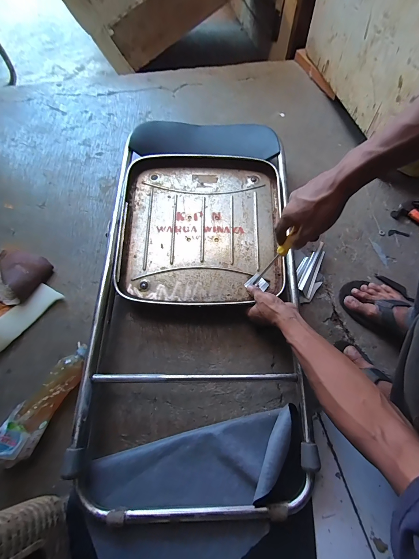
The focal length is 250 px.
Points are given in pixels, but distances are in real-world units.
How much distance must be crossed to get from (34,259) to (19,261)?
30 mm

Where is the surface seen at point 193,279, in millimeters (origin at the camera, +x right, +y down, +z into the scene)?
(-31, 6, 582)

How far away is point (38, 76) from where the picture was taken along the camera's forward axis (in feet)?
4.002

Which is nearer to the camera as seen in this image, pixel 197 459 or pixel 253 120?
pixel 197 459

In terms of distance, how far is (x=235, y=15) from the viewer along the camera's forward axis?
1.437 meters

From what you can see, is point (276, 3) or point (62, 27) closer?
point (276, 3)

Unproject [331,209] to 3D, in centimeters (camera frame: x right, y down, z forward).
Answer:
(15.7, -8.6, 32.0)

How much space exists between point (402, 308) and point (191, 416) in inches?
19.89

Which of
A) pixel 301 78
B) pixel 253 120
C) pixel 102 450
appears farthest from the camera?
pixel 301 78

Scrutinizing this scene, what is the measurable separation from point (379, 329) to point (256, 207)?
0.407 m

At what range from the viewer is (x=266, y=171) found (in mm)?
666

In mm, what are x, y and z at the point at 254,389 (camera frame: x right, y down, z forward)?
(98, 236, 510)

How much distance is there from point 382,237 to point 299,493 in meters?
0.639

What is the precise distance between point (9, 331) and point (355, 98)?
3.597 feet

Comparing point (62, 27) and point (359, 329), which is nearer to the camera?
point (359, 329)

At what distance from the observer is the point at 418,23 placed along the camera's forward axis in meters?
0.560

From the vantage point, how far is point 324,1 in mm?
838

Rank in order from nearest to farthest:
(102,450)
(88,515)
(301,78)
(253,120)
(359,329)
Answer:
(88,515) < (102,450) < (359,329) < (253,120) < (301,78)

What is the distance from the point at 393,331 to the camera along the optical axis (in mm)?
516

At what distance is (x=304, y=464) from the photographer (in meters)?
0.390

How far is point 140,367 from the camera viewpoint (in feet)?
1.733

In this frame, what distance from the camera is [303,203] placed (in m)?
0.341

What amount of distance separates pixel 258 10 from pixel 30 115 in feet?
3.481
